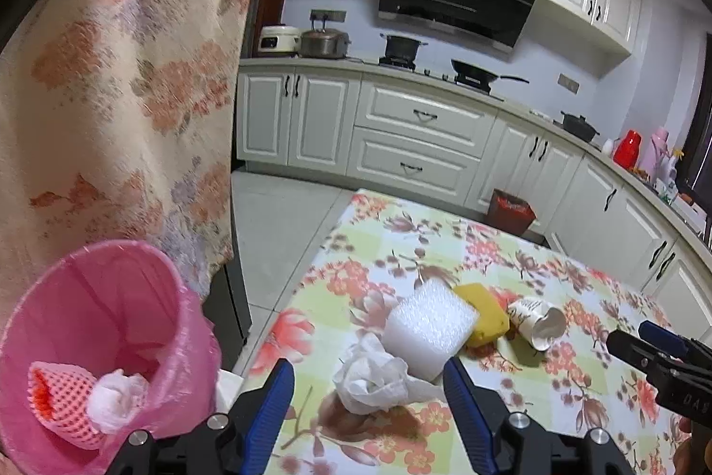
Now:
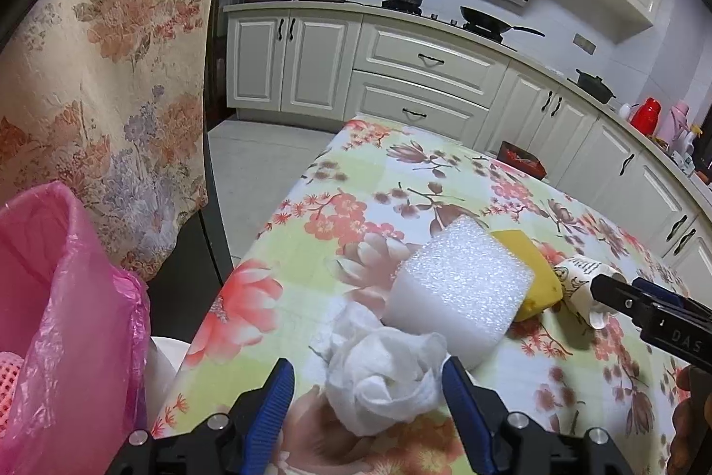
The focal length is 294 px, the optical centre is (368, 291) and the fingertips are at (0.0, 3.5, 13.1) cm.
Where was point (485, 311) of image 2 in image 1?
[440, 338]
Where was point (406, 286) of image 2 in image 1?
[392, 325]
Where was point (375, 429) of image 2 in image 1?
[365, 412]
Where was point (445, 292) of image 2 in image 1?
[416, 328]
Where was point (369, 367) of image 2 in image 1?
[359, 374]
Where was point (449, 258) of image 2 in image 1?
[419, 307]
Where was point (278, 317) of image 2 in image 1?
[313, 345]
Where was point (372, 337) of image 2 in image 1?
[364, 357]
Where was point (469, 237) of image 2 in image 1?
[434, 292]
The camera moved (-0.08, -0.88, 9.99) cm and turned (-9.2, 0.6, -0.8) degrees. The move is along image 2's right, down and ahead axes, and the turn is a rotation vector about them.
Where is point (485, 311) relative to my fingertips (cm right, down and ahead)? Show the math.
Match in image 1: (440, 338)
Lens distortion: small
Corrected for the turn = (440, 338) rotated by (9.2, -0.6, 0.8) degrees = (436, 291)
Disparity in x = 436 - 485 = -49 px
Pixels from centre = 436 - 368 = 68 px
Depth = (focal length * move right - pixels from centre * move ahead) / disparity = (294 * (-0.08) - 68 * 9.99) / (-49) = (-23.52 - 679.32) / (-49) = -702.84 / (-49) = 14.3 cm
Right of the camera ≈ 6.0 cm
Down from the camera ≈ 1.1 cm
Offset = (right, down, depth) - fingertips = (6.0, 1.1, 14.3) - (0.0, 3.5, 13.1) = (6.0, -2.4, 1.2) cm
Between the fingers? no
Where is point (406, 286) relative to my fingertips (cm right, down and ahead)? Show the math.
Match in image 1: (392, 325)
Lens distortion: small
Corrected for the turn = (392, 325) rotated by (9.2, -0.6, 0.8) degrees = (389, 278)
Disparity in x = 389 - 406 = -17 px
Pixels from centre = 389 - 368 = 21 px
Depth = (focal length * move right - pixels from centre * move ahead) / disparity = (294 * (-0.08) - 21 * 9.99) / (-17) = (-23.52 - 209.79) / (-17) = -233.31 / (-17) = 13.7 cm
Right of the camera = (x - centre x) * depth / focal length = (406 - 368) * 13.7 / 294 = 1.8 cm
Down from the camera = (y - centre y) * depth / focal length = (286 - 291) * 13.7 / 294 = -0.2 cm
Offset = (right, down, depth) - fingertips = (1.8, -0.2, 13.7) - (0.0, 3.5, 13.1) = (1.8, -3.7, 0.6) cm
Between the fingers? no
